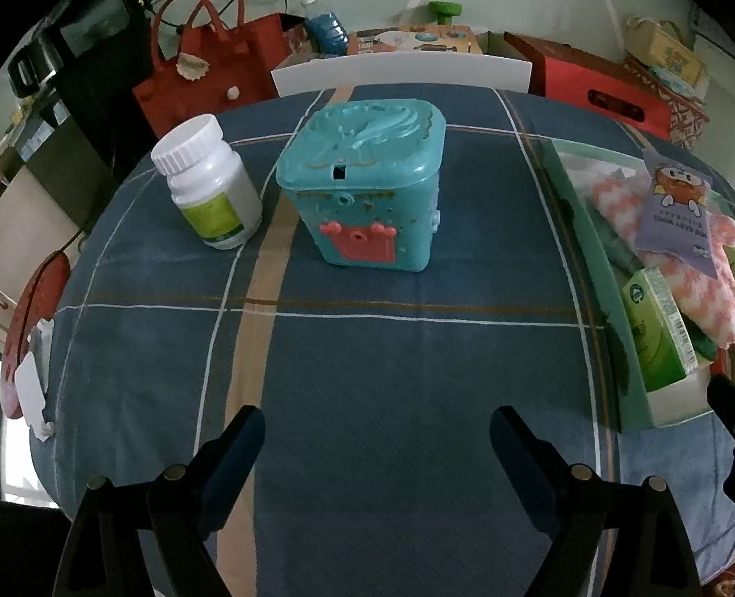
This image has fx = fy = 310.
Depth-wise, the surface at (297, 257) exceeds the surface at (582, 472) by 15.0 cm.
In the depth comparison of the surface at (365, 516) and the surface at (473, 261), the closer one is the surface at (365, 516).
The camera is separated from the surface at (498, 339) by 16.0 cm.
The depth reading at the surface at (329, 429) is 14.9 cm.
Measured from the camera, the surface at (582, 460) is 11.8 cm away.
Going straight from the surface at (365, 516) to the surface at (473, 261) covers 16.2 cm.
